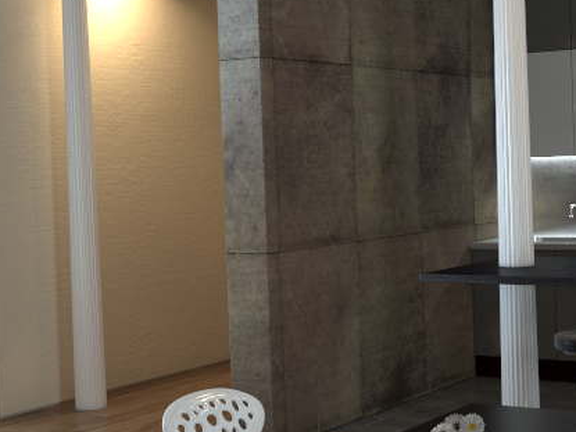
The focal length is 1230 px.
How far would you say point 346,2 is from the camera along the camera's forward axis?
22.9ft

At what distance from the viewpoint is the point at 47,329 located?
26.0 ft

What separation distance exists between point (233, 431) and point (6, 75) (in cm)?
268

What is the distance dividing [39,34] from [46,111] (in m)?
0.49

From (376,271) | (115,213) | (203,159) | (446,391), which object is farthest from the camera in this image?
(203,159)

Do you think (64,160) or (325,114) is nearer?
(325,114)

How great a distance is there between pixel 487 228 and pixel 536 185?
597 mm

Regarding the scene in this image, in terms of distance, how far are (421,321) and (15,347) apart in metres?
2.49

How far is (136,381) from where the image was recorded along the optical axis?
8.58 m

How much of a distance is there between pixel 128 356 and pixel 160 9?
7.99ft

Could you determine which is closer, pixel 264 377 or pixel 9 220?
pixel 264 377

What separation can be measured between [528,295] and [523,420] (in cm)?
259

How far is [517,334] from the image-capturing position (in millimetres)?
6019

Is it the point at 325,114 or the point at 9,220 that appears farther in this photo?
the point at 9,220

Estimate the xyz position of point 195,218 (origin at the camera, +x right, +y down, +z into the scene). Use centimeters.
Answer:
(-67, 2, 908)

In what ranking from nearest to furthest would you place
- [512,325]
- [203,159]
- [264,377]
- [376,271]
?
[512,325] < [264,377] < [376,271] < [203,159]

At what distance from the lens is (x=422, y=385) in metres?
7.67

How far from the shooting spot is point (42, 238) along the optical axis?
25.9 ft

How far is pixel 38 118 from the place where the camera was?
786 cm

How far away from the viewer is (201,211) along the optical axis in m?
9.15

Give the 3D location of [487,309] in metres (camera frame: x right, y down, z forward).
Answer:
(1.34, 0.62, 8.16)

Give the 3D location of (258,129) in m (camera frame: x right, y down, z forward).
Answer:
(-0.15, -0.44, 6.35)

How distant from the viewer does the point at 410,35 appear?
298 inches
